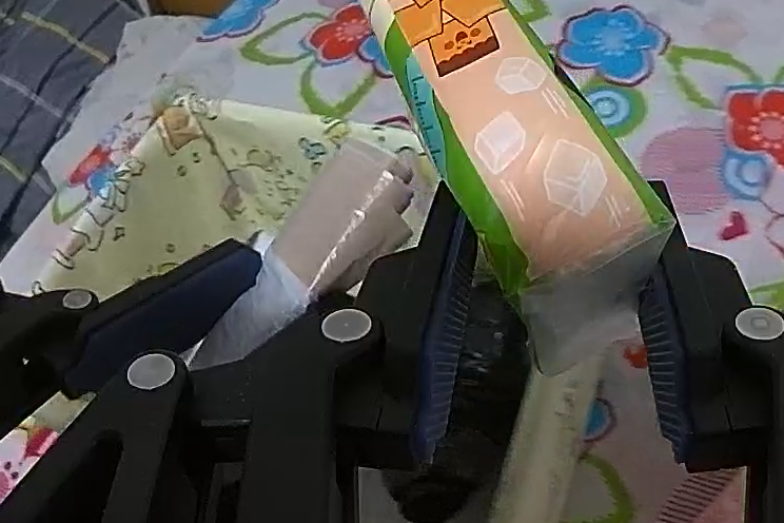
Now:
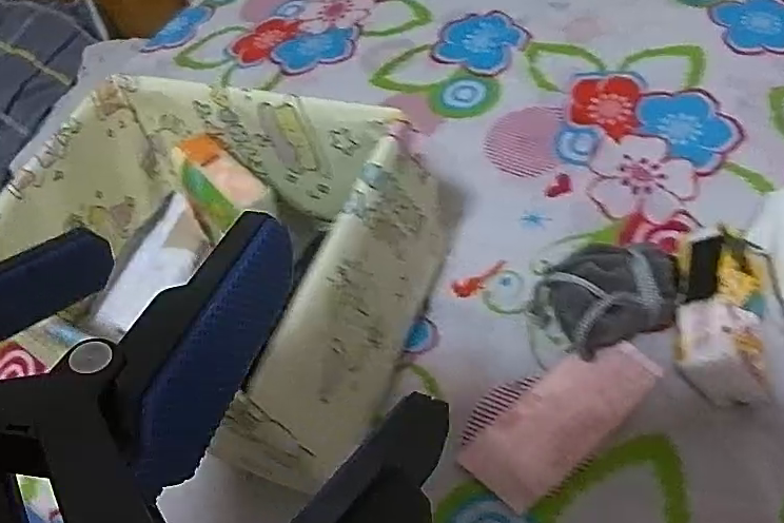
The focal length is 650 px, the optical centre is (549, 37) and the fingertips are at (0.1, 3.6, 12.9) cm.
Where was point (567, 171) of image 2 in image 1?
[739, 207]
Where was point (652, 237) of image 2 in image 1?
out of view
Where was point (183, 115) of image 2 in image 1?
[282, 152]
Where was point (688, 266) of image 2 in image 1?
out of view
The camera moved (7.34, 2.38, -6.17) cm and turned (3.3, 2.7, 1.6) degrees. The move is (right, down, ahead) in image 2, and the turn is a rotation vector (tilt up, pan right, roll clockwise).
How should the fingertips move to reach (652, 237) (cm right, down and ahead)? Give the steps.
Same point in image 1: out of view, so can't triangulate
Estimated depth ≈ 32.7 cm
Right of the camera ≈ 5.4 cm
Down from the camera ≈ 10.5 cm
Offset = (right, down, depth) - fingertips = (5.4, 10.5, 32.7) - (0.1, 3.6, 12.9) = (5.3, 6.9, 19.8) cm
Would closing now pinch that exact spot? no
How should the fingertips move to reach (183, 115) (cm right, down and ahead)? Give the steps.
Same point in image 1: (282, 152)
Lens distortion: noticeable, but triangulation still works here
Without the rotation = (282, 152) rotated by (-3.3, -2.7, -1.6) degrees = (246, 202)
Shift in y = 202 - 115 = 87 px
Pixels from centre = 202 - 37 = 165 px
Depth = (focal length * move down - pixels from centre * move ahead) / shift = (650 * 2.38 - 165 * (-6.17)) / 87 = (1547 - (-1018.05)) / 87 = 2565.05 / 87 = 29.5 cm
Right of the camera ≈ -18.8 cm
Down from the camera ≈ 4.0 cm
Offset = (right, down, depth) - fingertips = (-18.8, 4.0, 29.5) - (0.1, 3.6, 12.9) = (-18.9, 0.4, 16.6) cm
Would closing now pinch that exact spot? no
